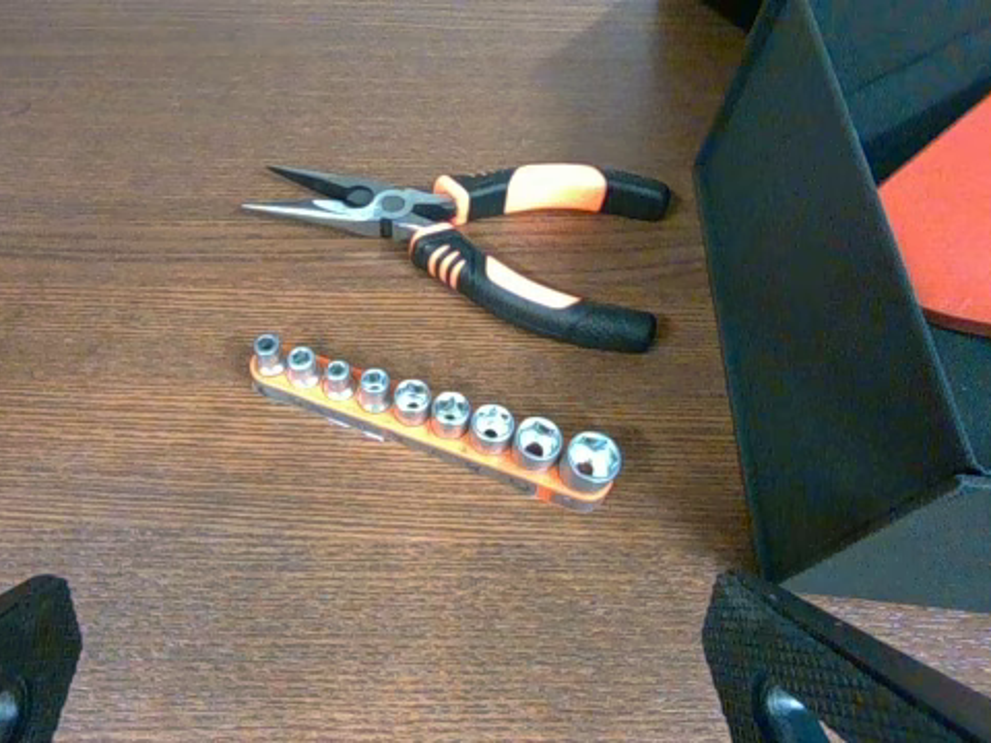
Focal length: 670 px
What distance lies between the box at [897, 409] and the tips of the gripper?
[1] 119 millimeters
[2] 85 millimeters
1
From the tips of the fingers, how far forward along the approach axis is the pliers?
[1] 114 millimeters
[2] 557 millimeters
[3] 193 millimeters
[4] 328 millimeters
3
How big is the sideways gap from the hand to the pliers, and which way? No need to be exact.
left 10 millimeters
